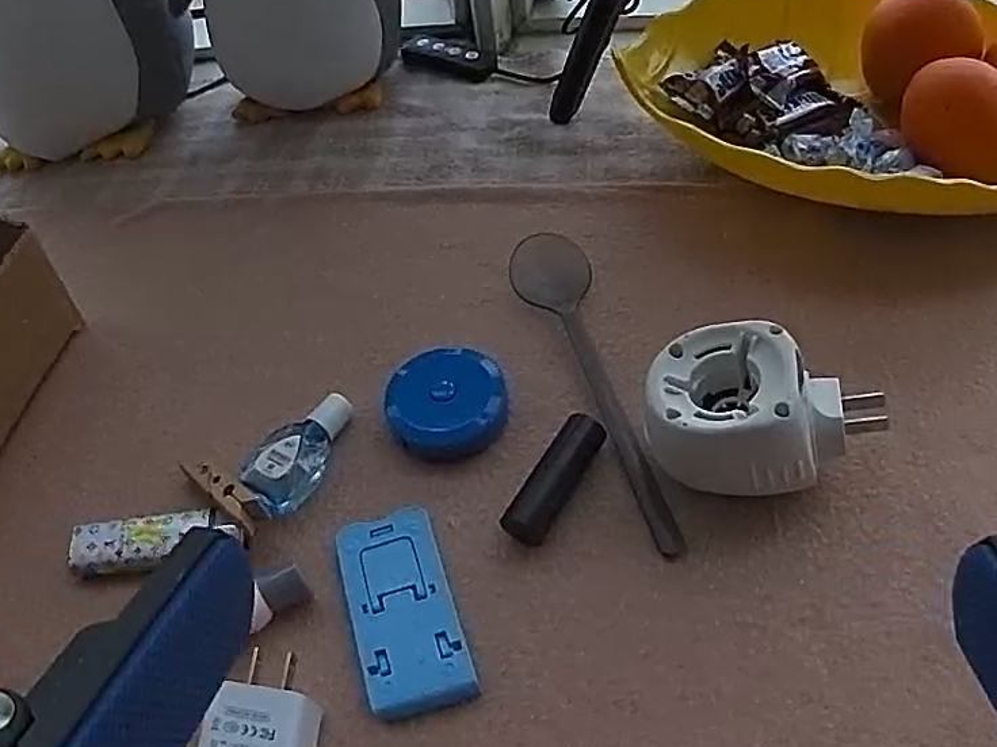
- If the patterned lighter is the target, which direction of camera turn would worsen the aim, left or right?
- Right.
- If someone meant to list the black cylinder at (552, 497) and the patterned lighter from right to left but mistakenly went left to right, which would they name first, the patterned lighter or the black cylinder at (552, 497)?
- The patterned lighter.
- Would the wooden clip mostly fit inside a crop of the image's left half?
- Yes.
- Would swinging the camera left bring the small blue bottle at (291, 460) closer to the middle of the image?
- Yes.
- If the black cylinder at (552, 497) were nudged slightly to the left from the camera's view, would the black cylinder at (552, 497) and the small blue bottle at (291, 460) end up further apart or closer together?
- Closer together.
